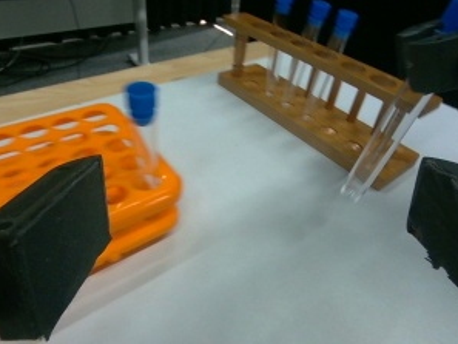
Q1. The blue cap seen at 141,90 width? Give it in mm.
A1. 13 mm

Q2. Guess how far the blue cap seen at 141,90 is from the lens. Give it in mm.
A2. 169 mm

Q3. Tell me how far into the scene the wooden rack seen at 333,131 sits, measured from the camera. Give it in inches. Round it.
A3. 14 in

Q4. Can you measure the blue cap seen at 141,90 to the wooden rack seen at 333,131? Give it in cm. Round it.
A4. 23 cm

